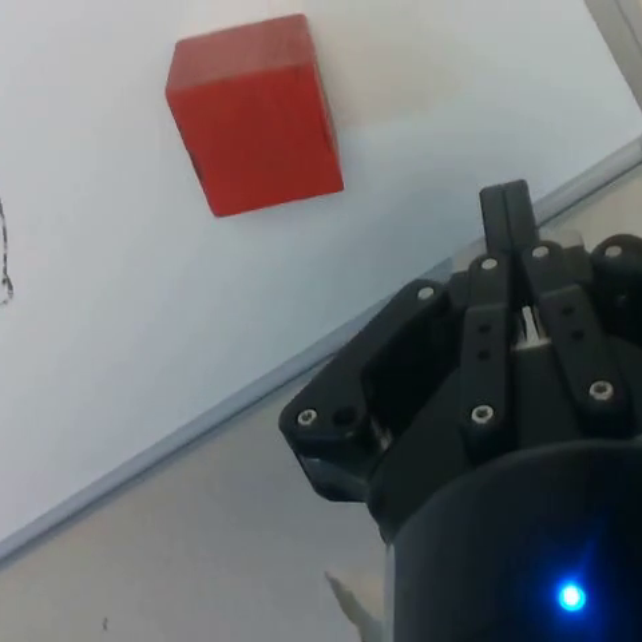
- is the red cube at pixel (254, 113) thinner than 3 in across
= Yes
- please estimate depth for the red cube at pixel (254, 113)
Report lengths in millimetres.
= 273
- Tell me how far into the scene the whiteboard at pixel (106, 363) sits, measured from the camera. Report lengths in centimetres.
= 39.6
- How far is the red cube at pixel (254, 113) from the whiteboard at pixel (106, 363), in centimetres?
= 17.9
